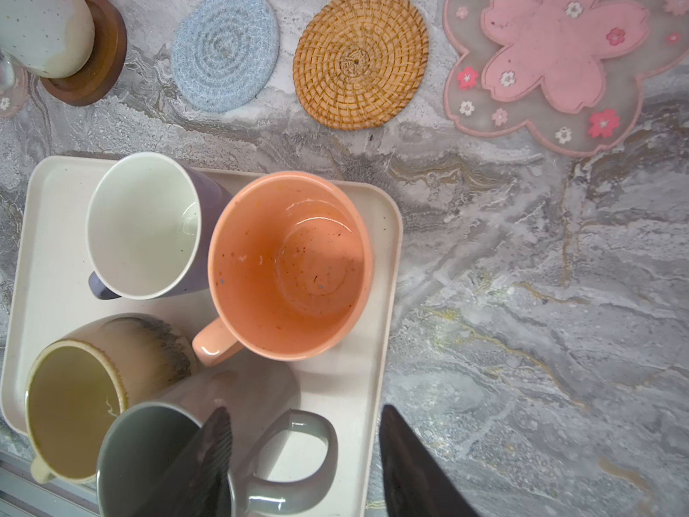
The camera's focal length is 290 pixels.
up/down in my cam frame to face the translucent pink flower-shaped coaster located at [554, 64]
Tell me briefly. Up, in the image.
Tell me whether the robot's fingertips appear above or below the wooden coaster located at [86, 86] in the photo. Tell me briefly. The robot's fingertips appear below the wooden coaster located at [86, 86] in the photo.
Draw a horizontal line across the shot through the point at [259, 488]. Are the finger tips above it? Yes.
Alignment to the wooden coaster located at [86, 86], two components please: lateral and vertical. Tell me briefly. Jog 216 millimetres left and 97 millimetres up.
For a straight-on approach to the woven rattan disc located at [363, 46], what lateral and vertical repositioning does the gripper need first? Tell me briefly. Shift 52 millimetres right and 121 millimetres up.
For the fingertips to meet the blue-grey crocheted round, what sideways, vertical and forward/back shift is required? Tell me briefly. About 65 millimetres left, 126 millimetres up and 257 millimetres forward.
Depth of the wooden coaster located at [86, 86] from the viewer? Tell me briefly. Estimated at 300 millimetres.
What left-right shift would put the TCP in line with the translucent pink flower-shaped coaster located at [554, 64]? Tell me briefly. Roughly 179 millimetres right.
